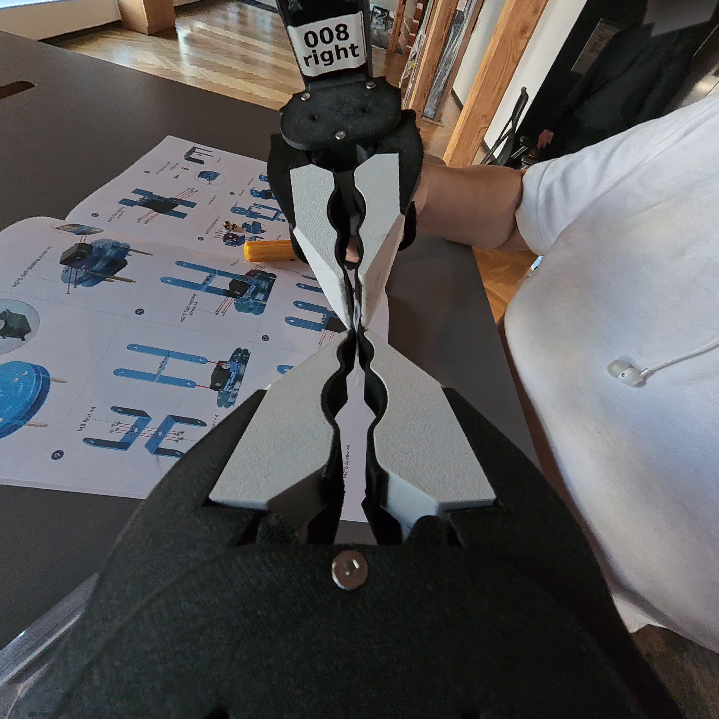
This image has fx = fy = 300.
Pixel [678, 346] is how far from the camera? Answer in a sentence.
The depth is 20 cm.

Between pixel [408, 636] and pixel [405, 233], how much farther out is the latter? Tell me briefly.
16 cm more distance.

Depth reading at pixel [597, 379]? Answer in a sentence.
Its depth is about 23 cm.

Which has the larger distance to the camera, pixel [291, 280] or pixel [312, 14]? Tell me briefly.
Looks like pixel [291, 280].

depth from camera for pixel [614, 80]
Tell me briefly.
Depth: 258 cm.

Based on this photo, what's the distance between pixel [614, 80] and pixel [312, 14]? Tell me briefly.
About 395 cm, straight-line.

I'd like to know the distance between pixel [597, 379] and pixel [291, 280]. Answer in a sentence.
That's roughly 26 cm.

